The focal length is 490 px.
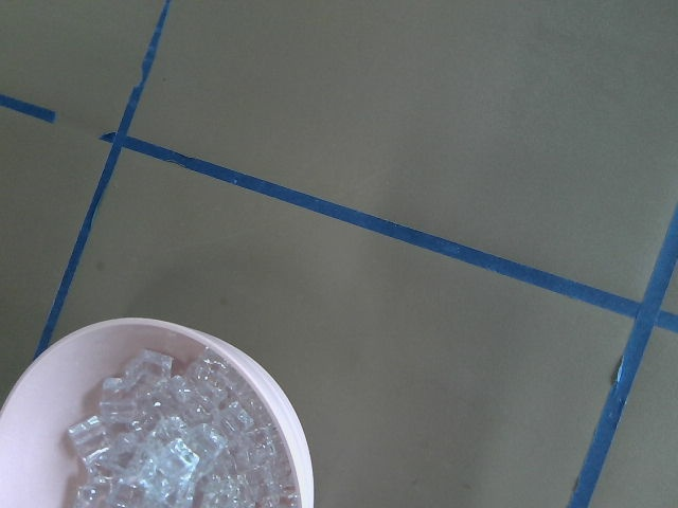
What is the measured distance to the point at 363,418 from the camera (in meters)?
0.330

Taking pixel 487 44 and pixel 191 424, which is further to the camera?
pixel 487 44

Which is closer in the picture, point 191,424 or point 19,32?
point 191,424

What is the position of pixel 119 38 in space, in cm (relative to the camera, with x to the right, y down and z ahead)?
(-18.7, -18.1, 41.3)

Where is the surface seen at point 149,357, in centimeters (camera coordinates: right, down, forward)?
(-12.8, 7.1, 33.0)

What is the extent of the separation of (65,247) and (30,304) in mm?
58

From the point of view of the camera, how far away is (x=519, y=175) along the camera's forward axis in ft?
1.050

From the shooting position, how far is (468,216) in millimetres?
326

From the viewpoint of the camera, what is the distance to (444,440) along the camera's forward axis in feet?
1.037

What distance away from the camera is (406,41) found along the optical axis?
1.143 feet

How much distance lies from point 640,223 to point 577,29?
13.4 cm

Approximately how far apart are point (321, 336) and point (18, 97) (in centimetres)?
35.0

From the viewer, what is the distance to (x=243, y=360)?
0.273 metres

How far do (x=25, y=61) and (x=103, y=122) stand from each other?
109 millimetres

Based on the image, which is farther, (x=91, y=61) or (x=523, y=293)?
(x=91, y=61)

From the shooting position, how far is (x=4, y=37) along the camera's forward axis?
447 mm

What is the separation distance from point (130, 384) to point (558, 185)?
1.020ft

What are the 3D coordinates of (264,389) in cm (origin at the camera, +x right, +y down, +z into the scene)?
(-4.0, 7.2, 25.6)

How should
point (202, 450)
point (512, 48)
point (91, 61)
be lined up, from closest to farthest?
point (202, 450) → point (512, 48) → point (91, 61)

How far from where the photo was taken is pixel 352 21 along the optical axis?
1.183 feet

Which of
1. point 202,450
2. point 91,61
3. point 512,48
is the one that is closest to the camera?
point 202,450

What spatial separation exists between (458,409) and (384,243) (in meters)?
0.119

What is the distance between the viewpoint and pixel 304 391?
1.123 ft
